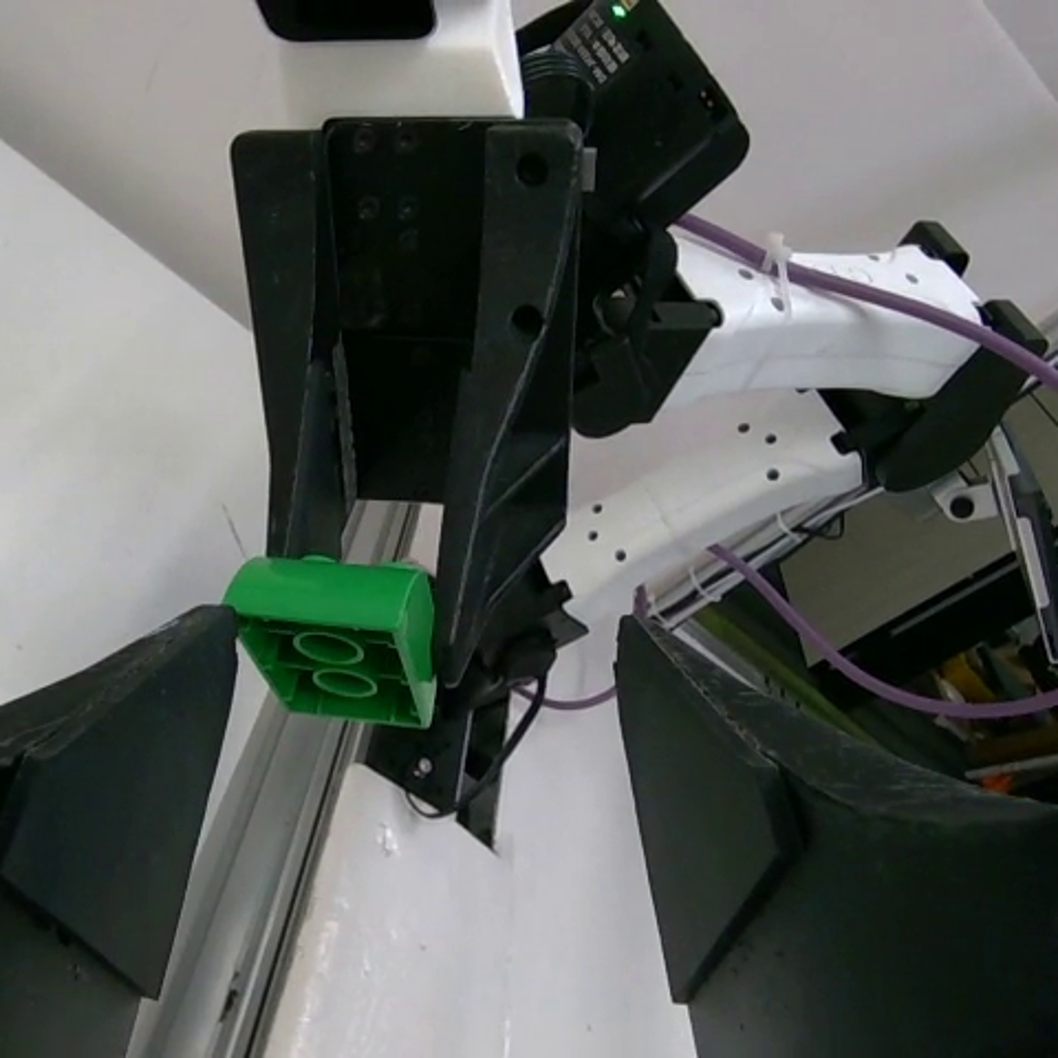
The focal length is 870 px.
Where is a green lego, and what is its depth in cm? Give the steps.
Location: (338, 638)
Edges: (238, 632), (431, 647)
Size in pixels = √((431 - 238)² + (647 - 632)²) = 194 px
Real size ≈ 3.6 cm
Distance from the camera = focal length × real size / size in pixels = 870 × 3.6 / 194 = 16.1 cm
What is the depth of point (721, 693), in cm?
10.4
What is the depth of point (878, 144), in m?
0.647
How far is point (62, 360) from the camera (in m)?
0.601
